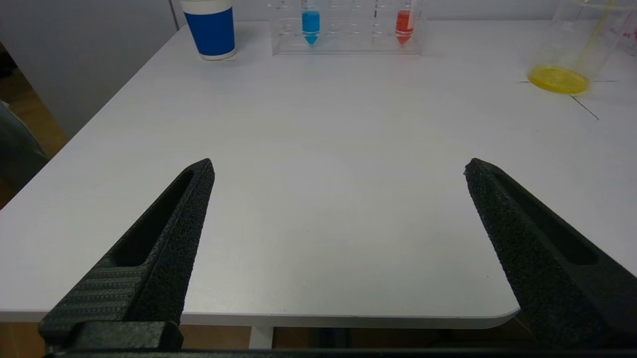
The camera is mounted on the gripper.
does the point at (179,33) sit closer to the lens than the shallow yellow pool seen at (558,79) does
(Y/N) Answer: N
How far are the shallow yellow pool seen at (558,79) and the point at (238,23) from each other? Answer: 570 millimetres
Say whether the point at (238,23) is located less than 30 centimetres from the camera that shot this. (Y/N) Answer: N
